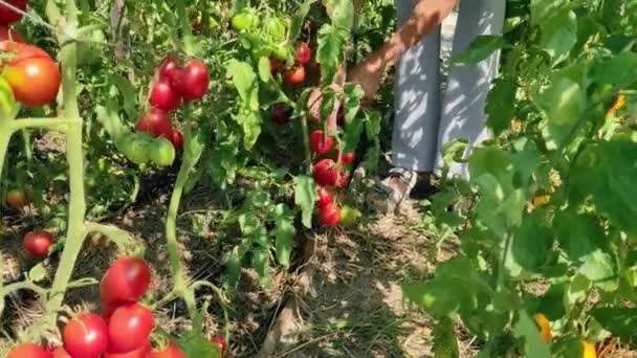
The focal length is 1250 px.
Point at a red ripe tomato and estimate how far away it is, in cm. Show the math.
Position in the image: (125, 281)
Edge pixels: (101, 298), (147, 264)
Apparent size = sqrt((147 - 101)^2 + (298 - 264)^2) = 57 px
Physical size ≈ 7.0 cm
Distance from the camera = focal length * physical size / apparent size = 1250 * 7.0 / 57 = 153.5 cm
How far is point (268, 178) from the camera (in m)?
2.407
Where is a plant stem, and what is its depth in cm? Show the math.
Position in the image: (172, 232)
Edge pixels: (187, 109), (195, 329)
Apparent size = sqrt((195 - 187)^2 + (329 - 109)^2) = 220 px
Physical size ≈ 32.3 cm
Distance from the camera = focal length * physical size / apparent size = 1250 * 32.3 / 220 = 183.5 cm
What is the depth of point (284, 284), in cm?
253.0
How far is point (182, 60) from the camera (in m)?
1.753
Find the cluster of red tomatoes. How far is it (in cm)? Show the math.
Position in the image: (158, 116)
Edge pixels: (138, 163), (193, 59)
Apparent size = sqrt((193 - 138)^2 + (163 - 59)^2) = 118 px
Physical size ≈ 16.5 cm
Distance from the camera = focal length * physical size / apparent size = 1250 * 16.5 / 118 = 174.8 cm
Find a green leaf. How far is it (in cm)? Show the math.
Position in the image: (447, 288)
Edge pixels: (408, 300), (482, 277)
Apparent size = sqrt((482 - 408)^2 + (300 - 277)^2) = 77 px
Physical size ≈ 9.3 cm
Distance from the camera = focal length * physical size / apparent size = 1250 * 9.3 / 77 = 151.0 cm
